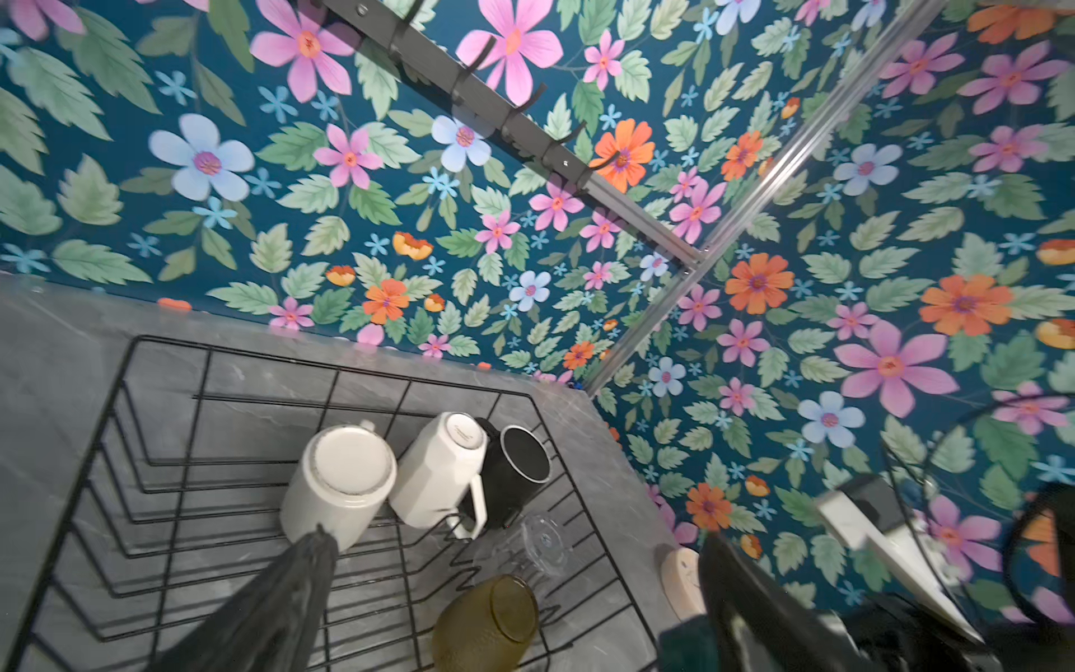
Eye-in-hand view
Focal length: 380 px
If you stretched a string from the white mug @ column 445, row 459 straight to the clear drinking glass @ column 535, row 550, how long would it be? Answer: 125 millimetres
